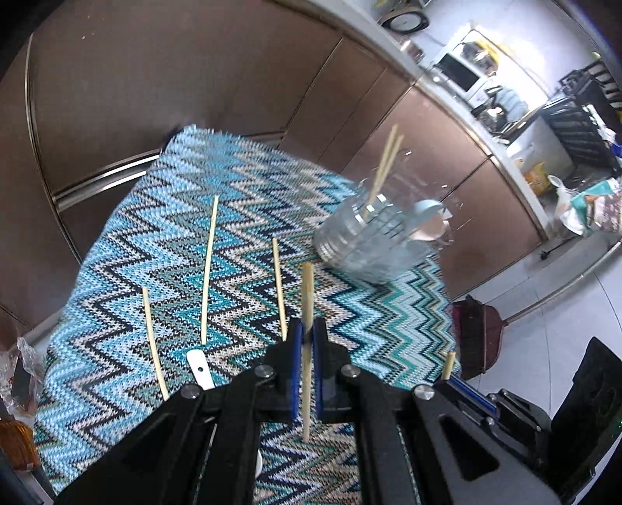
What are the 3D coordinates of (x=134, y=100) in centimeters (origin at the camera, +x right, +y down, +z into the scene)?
(-25.1, -23.4, 21.6)

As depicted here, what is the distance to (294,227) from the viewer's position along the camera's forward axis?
33.7cm

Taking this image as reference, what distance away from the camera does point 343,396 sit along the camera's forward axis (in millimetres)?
72

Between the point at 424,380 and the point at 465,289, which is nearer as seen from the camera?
the point at 424,380

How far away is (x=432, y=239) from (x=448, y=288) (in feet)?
3.22

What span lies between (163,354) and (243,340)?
8.3 cm

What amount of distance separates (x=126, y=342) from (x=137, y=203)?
0.17 metres

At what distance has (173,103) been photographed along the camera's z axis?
0.28 metres

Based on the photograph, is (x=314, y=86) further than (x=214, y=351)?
Yes

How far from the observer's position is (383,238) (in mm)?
267

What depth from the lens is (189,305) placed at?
8.60 inches

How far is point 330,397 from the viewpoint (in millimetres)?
71

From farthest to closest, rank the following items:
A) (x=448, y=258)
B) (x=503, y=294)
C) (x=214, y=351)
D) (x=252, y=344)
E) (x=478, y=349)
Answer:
(x=448, y=258)
(x=503, y=294)
(x=478, y=349)
(x=252, y=344)
(x=214, y=351)

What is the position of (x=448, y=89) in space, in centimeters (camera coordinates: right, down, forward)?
(63.6, -77.9, 73.0)

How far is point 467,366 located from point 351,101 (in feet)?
3.19

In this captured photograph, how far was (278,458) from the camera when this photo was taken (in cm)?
17.4

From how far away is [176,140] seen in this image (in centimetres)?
32.0

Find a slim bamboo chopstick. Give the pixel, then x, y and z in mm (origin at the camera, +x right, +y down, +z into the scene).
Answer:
(307, 295), at (0, 17, 117)
